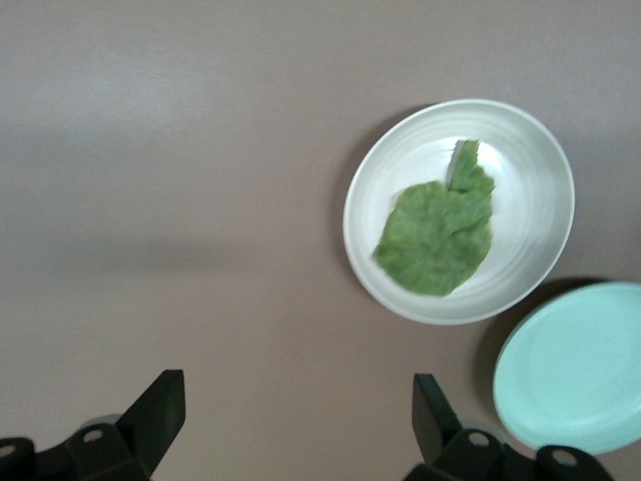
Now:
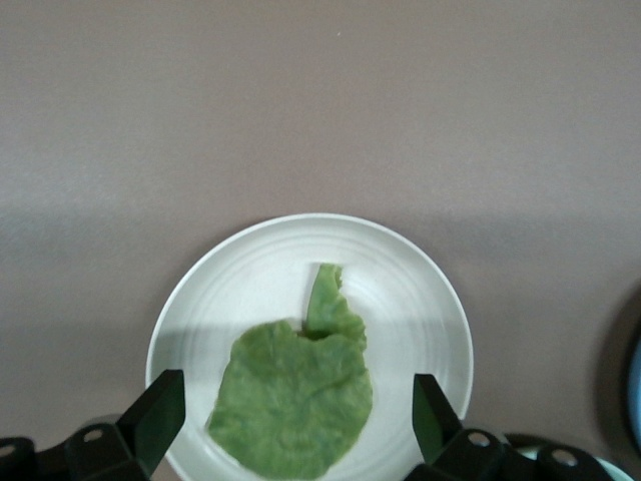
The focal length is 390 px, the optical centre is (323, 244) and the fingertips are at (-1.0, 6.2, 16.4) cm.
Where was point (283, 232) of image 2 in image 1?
[441, 115]
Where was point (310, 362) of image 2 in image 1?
[455, 209]
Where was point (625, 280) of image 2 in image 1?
out of view
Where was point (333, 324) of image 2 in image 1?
[471, 184]
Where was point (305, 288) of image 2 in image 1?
[451, 158]
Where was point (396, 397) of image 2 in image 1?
[507, 242]
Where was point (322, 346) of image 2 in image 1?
[465, 198]
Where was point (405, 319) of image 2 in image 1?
[522, 183]
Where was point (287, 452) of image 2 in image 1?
[430, 274]
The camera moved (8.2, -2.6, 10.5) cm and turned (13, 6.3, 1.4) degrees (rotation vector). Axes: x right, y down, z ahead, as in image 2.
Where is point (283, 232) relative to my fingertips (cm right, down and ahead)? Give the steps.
In image 1: (441, 115)
Lens distortion: small
Corrected for the turn = (441, 115) rotated by (-13, -6.3, -1.4) degrees = (389, 208)
Disparity in x = 389 − 283 = 106 px
Pixels from centre = 389 − 323 = 66 px
Depth = (focal length × move right − pixels from centre × move ahead) ÷ disparity = (390 × 8.2 − 66 × 10.5) ÷ 106 = (3198 − 693) ÷ 106 = 2505 ÷ 106 = 23.6 cm
Right of the camera = (x − centre x) × depth ÷ focal length = (283 − 323) × 23.6 ÷ 390 = -2.4 cm
Down from the camera = (y − centre y) × depth ÷ focal length = (232 − 244) × 23.6 ÷ 390 = -0.7 cm
Offset = (right, down, depth) − fingertips = (-2.4, -0.7, 23.6) − (-1.0, 6.2, 16.4) = (-1.4, -6.9, 7.2) cm
Is that point where the fingertips would close? no
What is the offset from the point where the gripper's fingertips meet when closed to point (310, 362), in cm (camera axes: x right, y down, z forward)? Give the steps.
In image 1: (455, 209)
Lens distortion: small
Corrected for the turn = (455, 209) rotated by (-13, -6.3, -1.4) degrees = (409, 295)
Disparity in x = 409 − 310 = 99 px
Pixels from centre = 409 − 323 = 86 px
Depth = (focal length × move right − pixels from centre × move ahead) ÷ disparity = (390 × 8.2 − 86 × 10.5) ÷ 99 = (3198 − 903) ÷ 99 = 2295 ÷ 99 = 23.2 cm
Right of the camera = (x − centre x) × depth ÷ focal length = (310 − 323) × 23.2 ÷ 390 = -0.8 cm
Down from the camera = (y − centre y) × depth ÷ focal length = (362 − 244) × 23.2 ÷ 390 = 7.0 cm
Offset = (right, down, depth) − fingertips = (-0.8, 7.0, 23.2) − (-1.0, 6.2, 16.4) = (0.2, 0.8, 6.8) cm
Is that point where the fingertips would close? no
